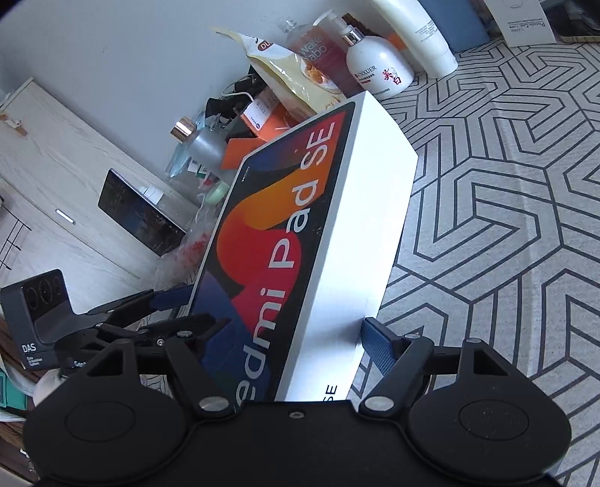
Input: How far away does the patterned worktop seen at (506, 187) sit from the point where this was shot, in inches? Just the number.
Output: 5.4
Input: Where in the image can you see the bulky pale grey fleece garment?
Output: Bulky pale grey fleece garment not found
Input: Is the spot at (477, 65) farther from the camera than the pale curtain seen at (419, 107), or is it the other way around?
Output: Not in view
